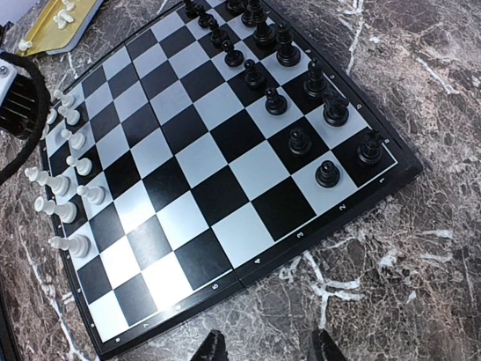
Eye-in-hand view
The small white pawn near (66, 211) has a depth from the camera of 22.0 centimeters.
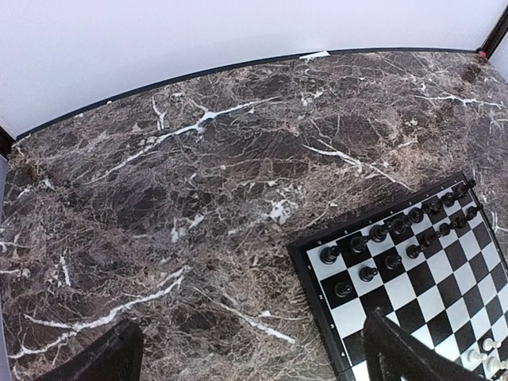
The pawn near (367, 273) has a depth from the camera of 24.1 centimeters.
